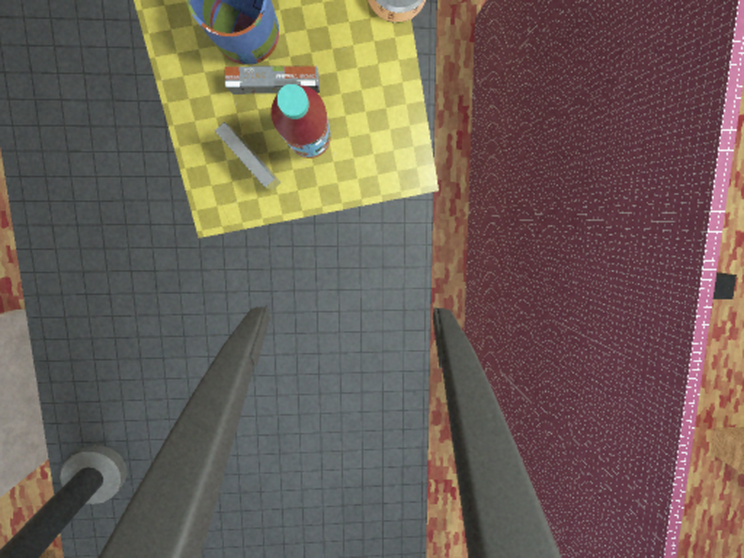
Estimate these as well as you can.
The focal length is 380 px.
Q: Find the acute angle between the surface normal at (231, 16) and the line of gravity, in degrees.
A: 0°.
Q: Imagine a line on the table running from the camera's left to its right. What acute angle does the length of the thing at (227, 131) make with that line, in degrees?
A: 49°.
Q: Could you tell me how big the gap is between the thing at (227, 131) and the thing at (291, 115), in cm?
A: 4.3 centimeters.
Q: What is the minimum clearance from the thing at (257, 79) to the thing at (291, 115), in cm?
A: 2.6 centimeters.
